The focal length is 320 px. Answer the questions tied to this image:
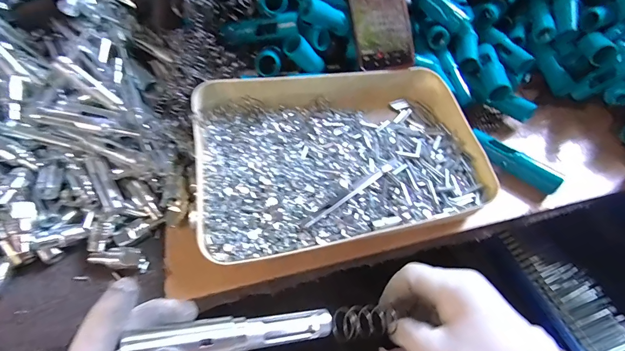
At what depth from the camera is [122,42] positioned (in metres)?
0.417

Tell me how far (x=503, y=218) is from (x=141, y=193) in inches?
16.52

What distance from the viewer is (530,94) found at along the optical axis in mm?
511

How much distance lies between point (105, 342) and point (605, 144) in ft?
2.016

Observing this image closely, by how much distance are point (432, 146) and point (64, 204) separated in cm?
44.0

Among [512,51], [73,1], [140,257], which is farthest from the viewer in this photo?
[512,51]

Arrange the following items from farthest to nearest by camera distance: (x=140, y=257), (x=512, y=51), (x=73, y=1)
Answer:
(x=512, y=51) > (x=73, y=1) > (x=140, y=257)

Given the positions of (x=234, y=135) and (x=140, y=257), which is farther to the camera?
(x=234, y=135)

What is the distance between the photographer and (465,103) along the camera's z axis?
477mm

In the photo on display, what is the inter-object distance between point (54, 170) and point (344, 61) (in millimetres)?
388

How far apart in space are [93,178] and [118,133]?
5.6 cm

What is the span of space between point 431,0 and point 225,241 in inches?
17.19

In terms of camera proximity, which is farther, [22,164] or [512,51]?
[512,51]

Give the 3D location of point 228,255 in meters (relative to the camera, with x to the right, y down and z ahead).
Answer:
(-0.081, 0.077, 0.309)

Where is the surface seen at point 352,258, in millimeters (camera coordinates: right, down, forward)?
(45, 95, 364)

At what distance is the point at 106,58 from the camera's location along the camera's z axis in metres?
0.410

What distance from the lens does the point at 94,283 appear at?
33.6 cm

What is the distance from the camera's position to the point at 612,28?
1.549 ft

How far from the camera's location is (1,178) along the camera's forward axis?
0.348 meters

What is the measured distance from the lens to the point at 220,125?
0.407m

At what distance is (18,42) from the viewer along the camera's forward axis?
0.426 m

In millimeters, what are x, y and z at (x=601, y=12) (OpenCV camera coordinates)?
(422, -239, 469)

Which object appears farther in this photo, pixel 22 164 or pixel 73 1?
pixel 73 1
